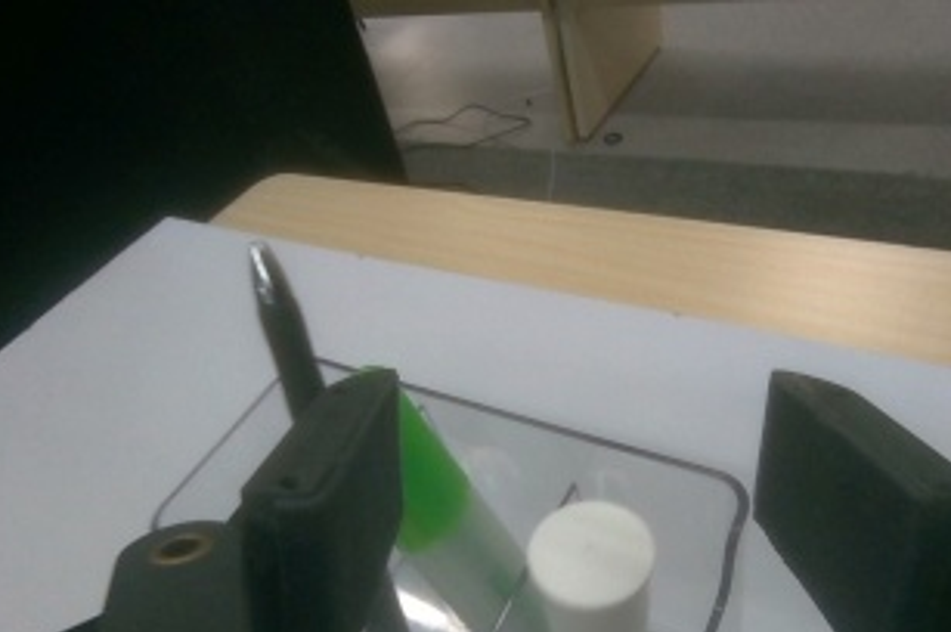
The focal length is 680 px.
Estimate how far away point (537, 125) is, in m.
1.921
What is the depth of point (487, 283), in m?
0.367
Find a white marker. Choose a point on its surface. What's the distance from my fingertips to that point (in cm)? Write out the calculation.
Where the fingertips would meet: pixel (572, 411), depth ≈ 11.2 cm
White marker: pixel (593, 577), depth ≈ 13.5 cm
Ahead = object depth - fingertip depth = 13.5 - 11.2 = 2.3 cm
Right of the fingertips ≈ 0.6 cm
Down from the fingertips ≈ 3.5 cm
Total distance = √(ahead² + right² + down²) = √(2.3² + 0.6² + 3.5²) = 4.2 cm
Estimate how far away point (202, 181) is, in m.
1.203
